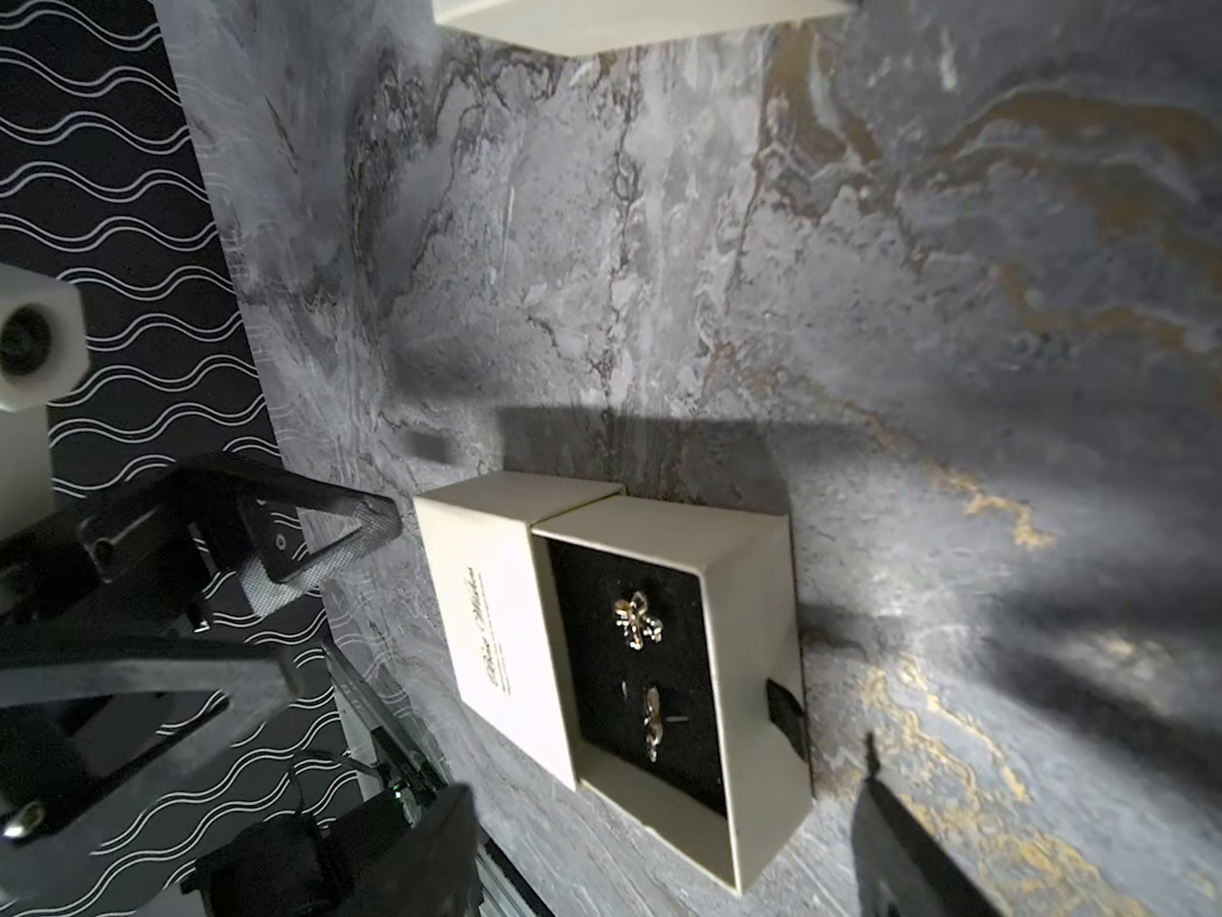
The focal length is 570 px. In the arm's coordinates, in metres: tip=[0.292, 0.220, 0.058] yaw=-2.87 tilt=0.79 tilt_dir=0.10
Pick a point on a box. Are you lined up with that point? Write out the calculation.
Box: at (534, 545)
Going straight down, the gripper lands at: (837, 670)
Offset right in the image ≈ -0.073 m
Offset up in the image ≈ 0.016 m
Image right, in the arm's axes = (cos(yaw), sin(yaw)) = (cos(-2.87), sin(-2.87)) = (-0.963, -0.268)
Image up, in the arm's axes = (-sin(yaw), cos(yaw)) = (0.268, -0.963)
Move = offset right × image right + offset up × image up = -0.073 × (-0.963, -0.268) + 0.016 × (0.268, -0.963) = (0.075, 0.004) m
Target = tip + move = (0.292, 0.220) + (0.075, 0.004) = (0.367, 0.224) m
Length of the move = √(0.075² + 0.004²) = 0.075 m
Lined up (within 0.02 m)? 0.075 ≥ 0.02, so no
